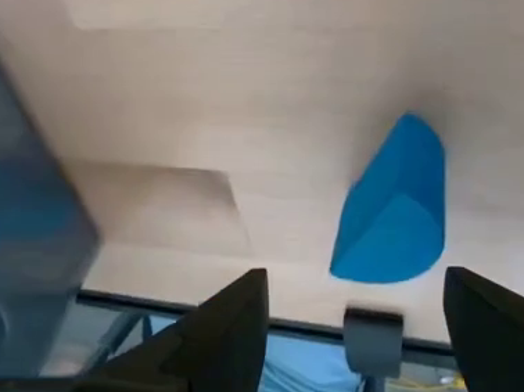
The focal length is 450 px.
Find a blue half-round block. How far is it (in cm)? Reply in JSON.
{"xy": [390, 234], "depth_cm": 10.5}
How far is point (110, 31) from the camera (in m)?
0.11
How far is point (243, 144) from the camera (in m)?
0.13
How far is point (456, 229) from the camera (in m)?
0.14
